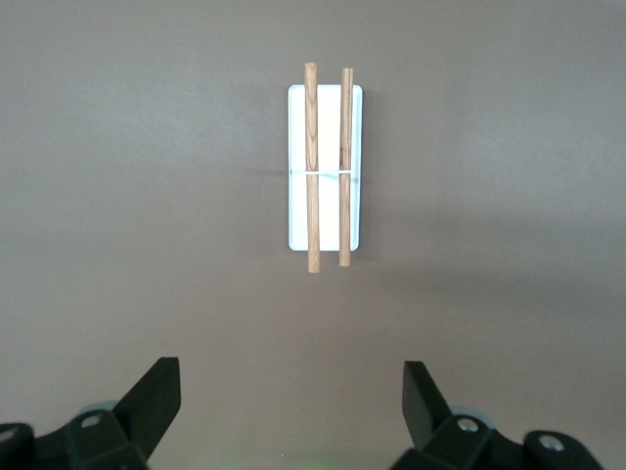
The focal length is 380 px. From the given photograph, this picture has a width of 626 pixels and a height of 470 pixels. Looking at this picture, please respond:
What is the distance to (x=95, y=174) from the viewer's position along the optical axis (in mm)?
573

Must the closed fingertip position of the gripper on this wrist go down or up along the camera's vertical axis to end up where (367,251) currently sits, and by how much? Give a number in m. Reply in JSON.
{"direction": "up", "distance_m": 0.044}

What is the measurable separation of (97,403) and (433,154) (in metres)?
0.690

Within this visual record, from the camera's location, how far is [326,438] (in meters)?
0.653

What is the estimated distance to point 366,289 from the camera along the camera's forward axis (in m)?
0.602

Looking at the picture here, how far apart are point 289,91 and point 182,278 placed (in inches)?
12.99

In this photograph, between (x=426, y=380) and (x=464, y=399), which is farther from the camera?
(x=464, y=399)

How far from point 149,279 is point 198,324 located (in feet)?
0.348

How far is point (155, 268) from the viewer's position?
23.63 inches

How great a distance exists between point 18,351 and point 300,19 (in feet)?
2.279

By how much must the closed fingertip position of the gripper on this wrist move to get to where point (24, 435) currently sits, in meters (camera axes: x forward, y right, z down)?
(-0.062, -0.068, -0.009)

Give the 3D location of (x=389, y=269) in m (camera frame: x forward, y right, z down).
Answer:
(0.595, 0.115, 0.048)

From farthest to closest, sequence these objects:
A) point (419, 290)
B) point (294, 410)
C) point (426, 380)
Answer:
1. point (294, 410)
2. point (419, 290)
3. point (426, 380)

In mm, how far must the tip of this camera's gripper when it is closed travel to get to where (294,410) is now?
532

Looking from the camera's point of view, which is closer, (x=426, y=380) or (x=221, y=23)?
(x=426, y=380)

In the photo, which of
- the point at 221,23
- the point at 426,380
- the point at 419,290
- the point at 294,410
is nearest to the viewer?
the point at 426,380

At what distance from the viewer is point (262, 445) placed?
65.7 centimetres

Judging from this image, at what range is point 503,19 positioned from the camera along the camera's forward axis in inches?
20.66

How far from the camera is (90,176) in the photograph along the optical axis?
57.4 cm

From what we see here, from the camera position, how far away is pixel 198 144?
22.17 inches

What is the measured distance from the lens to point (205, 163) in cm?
56.8

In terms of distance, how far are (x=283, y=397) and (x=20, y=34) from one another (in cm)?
67.4

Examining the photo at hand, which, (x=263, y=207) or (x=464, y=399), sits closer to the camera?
(x=263, y=207)

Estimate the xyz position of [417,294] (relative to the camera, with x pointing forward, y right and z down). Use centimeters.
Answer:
(60.2, 16.1, 8.7)

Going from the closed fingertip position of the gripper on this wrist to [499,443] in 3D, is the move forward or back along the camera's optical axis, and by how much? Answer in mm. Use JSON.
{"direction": "back", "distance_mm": 59}

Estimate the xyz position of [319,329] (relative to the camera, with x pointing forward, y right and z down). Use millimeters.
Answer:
(616, 5, 146)

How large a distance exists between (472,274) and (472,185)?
0.139m
